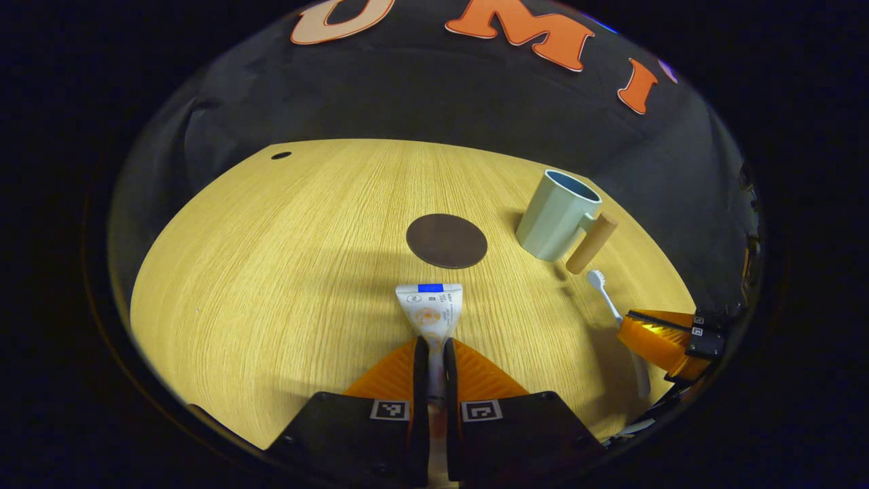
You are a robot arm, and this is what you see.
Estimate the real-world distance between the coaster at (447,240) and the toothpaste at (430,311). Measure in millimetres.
About 115 mm
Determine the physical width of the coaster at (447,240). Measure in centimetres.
About 8.9 cm
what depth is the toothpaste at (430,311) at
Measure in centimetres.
About 13.3 cm
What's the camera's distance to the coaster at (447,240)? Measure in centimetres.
About 23.1 cm
